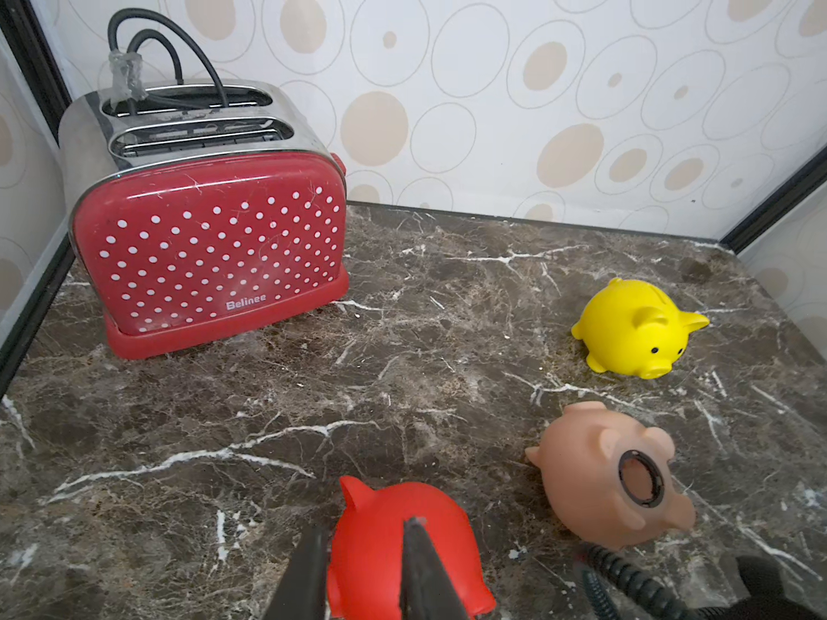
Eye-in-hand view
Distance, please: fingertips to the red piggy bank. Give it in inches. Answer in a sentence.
Distance is 7.4in.
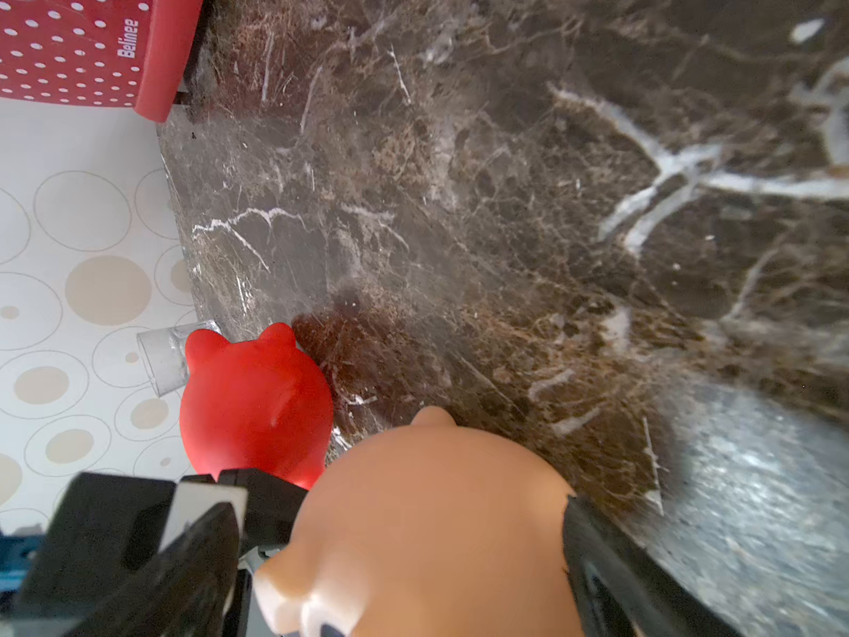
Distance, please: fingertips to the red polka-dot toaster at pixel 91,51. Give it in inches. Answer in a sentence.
Distance is 15.0in.
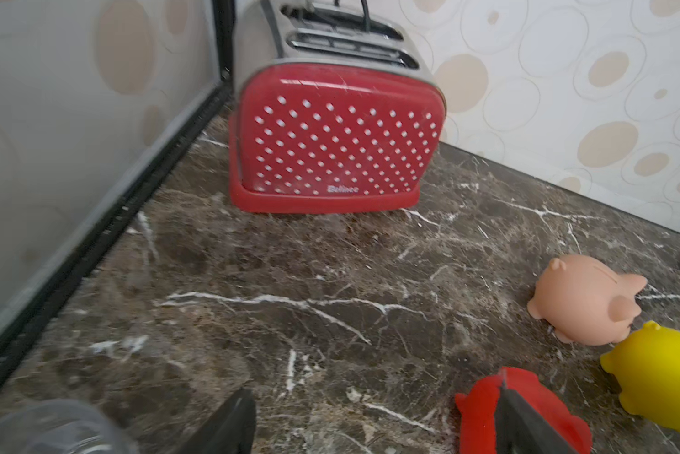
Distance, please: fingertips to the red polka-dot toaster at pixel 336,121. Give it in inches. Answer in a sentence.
Distance is 11.3in.
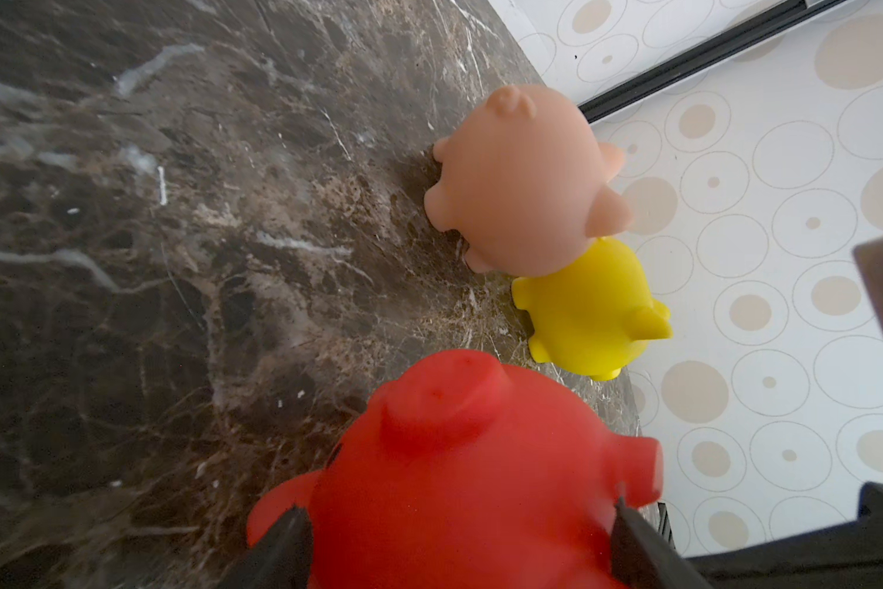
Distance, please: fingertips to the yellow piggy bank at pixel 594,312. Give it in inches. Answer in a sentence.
Distance is 9.4in.
